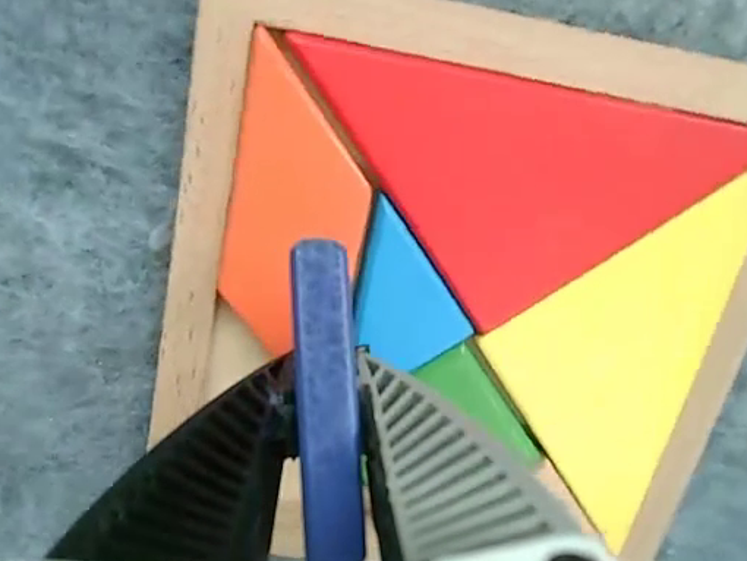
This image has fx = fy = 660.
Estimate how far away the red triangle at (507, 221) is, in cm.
12.2
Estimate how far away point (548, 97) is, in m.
0.118
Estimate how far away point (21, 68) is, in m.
0.118
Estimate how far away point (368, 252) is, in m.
0.124
